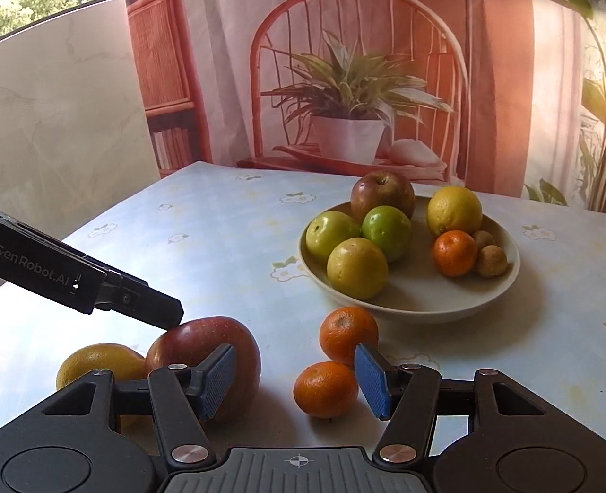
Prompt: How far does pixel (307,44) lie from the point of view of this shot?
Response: Its depth is about 55 centimeters.

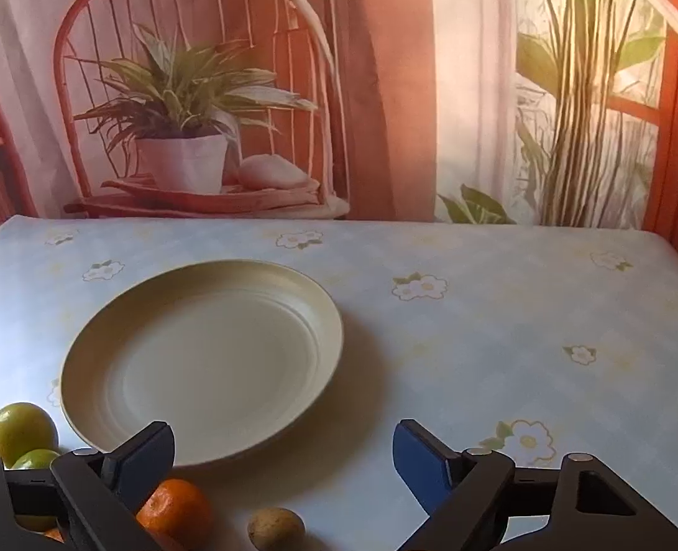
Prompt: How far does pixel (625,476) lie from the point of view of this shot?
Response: Its depth is about 21 centimeters.

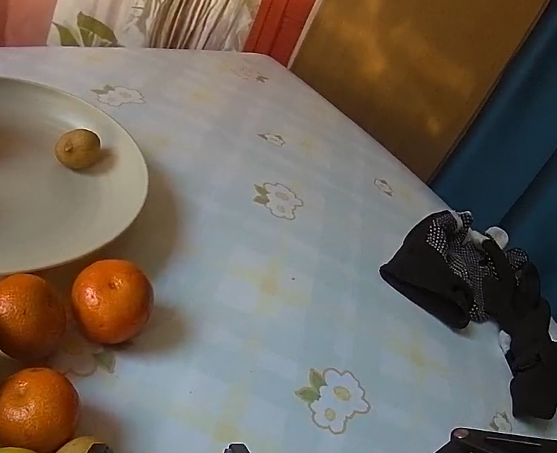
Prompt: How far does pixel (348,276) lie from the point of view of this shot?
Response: Its depth is about 37 centimeters.

